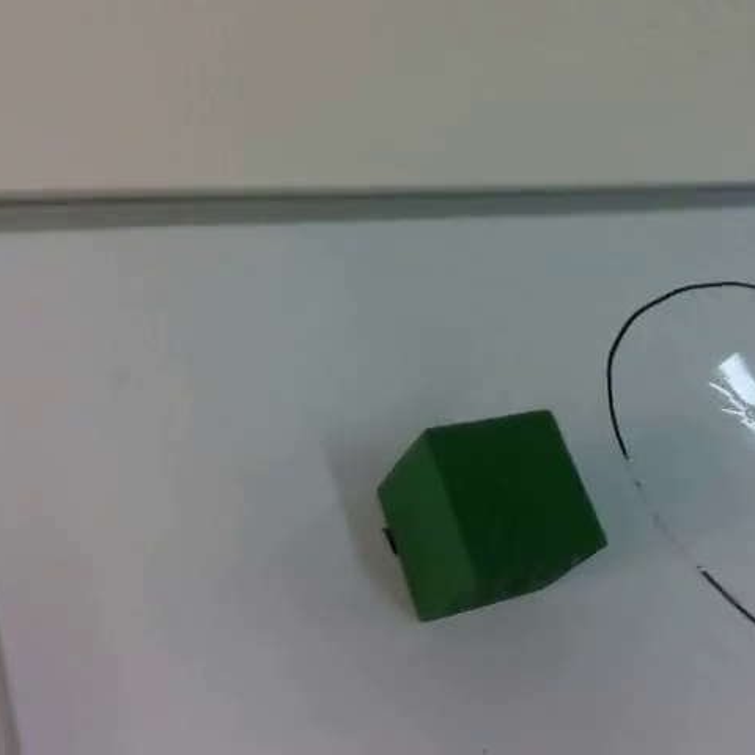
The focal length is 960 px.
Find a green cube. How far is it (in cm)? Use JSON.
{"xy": [489, 518], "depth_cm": 29.2}
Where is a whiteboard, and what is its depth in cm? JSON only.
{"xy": [214, 378], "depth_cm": 34.0}
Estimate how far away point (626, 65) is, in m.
0.552
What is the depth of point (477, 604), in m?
0.313
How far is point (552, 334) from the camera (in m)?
0.416
